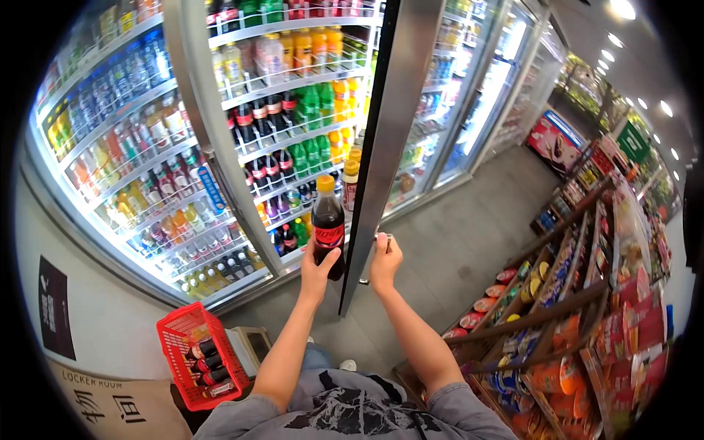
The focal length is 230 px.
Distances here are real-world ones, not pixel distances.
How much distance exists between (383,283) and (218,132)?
619mm

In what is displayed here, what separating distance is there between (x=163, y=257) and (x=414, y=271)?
1707 millimetres

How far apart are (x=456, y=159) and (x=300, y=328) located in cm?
228.9

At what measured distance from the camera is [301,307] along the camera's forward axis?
1.322 ft

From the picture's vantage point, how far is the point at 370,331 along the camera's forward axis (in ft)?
4.328

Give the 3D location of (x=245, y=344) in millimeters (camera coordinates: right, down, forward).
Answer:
(-554, 630, 878)

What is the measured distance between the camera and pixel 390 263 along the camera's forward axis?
454 millimetres

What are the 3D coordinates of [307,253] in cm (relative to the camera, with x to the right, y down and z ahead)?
(-10.6, 7.7, 45.2)

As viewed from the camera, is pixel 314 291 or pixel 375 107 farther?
pixel 314 291

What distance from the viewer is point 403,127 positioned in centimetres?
23.0

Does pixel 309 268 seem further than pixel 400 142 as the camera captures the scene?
Yes

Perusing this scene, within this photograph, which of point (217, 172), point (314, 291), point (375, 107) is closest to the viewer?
point (375, 107)

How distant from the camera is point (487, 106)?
1.758 metres

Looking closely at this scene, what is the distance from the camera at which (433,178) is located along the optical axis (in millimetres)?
1810

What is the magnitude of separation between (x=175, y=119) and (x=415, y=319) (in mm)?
938

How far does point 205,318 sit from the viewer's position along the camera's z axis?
25.24 inches

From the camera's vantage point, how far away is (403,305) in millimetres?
435

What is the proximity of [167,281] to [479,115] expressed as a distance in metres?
2.814

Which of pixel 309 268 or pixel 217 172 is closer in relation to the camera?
pixel 309 268

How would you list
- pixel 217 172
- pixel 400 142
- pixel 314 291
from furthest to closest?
1. pixel 217 172
2. pixel 314 291
3. pixel 400 142

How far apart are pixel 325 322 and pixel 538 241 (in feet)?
8.165

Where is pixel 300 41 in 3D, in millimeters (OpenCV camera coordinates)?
(-229, -688, 678)

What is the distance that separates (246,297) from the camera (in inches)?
52.05
